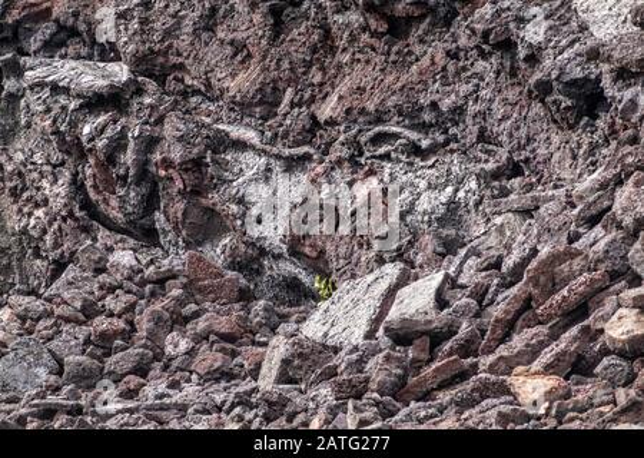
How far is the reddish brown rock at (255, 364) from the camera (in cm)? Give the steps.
Edge pixels: (254, 346), (254, 379)
True span ≈ 31.8 cm
Span in pixels = 379 − 346 = 33 px
Focal length ≈ 1300 px
Distance = focal length × true span / span in pixels = 1300 × 31.8 / 33 = 1252.7 cm
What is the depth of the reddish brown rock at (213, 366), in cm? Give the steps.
Edge pixels: (191, 365), (230, 365)
True span ≈ 38.5 cm
Span in pixels = 230 − 191 = 39 px
Distance = focal length × true span / span in pixels = 1300 × 38.5 / 39 = 1283.3 cm
